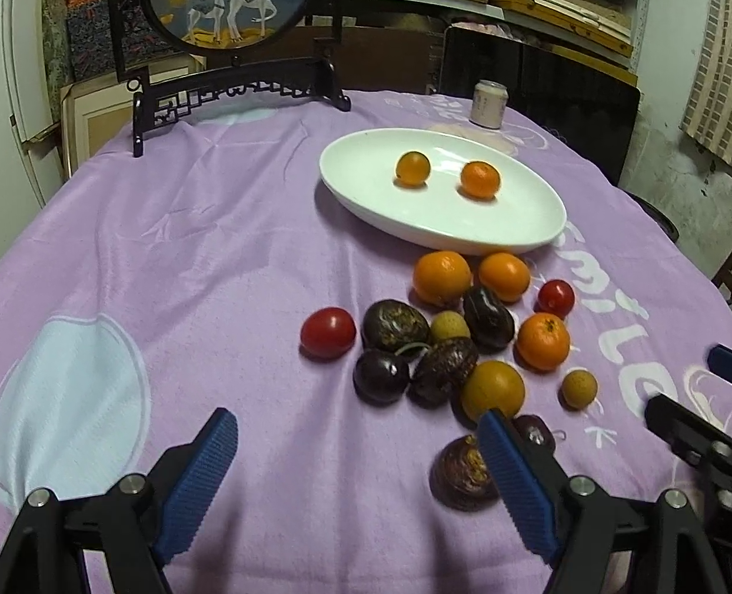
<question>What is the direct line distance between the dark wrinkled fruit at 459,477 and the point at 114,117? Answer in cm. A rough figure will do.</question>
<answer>The distance is about 152 centimetres.</answer>
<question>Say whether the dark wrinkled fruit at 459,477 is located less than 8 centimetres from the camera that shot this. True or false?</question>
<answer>False</answer>
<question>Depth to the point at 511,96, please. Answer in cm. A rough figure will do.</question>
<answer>It's 115 centimetres away.</answer>
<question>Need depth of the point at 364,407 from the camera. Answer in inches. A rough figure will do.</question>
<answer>Depth: 7 inches.</answer>
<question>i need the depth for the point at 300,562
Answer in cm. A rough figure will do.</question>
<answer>It's roughly 12 centimetres from the lens.</answer>
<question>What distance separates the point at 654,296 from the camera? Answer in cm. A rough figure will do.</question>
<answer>I'd estimate 29 centimetres.</answer>
